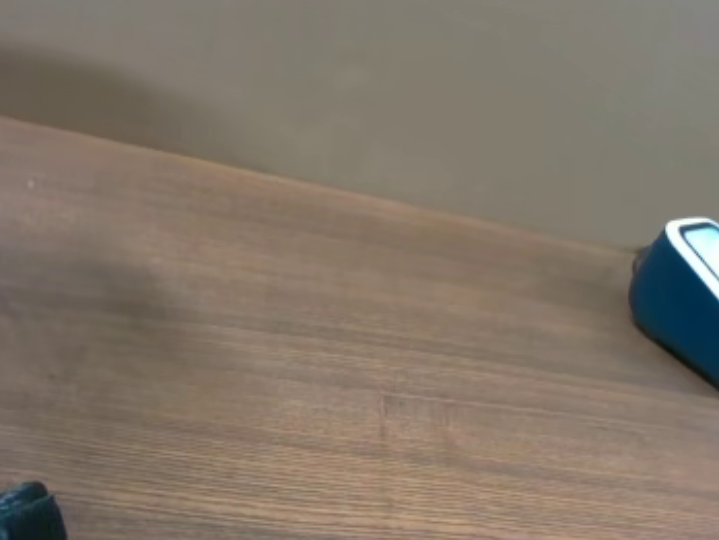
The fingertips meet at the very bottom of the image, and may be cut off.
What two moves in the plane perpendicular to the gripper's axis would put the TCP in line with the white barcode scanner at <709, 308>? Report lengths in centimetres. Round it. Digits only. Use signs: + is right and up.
(+21, -16)

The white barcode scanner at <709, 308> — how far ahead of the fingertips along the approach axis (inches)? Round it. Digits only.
14

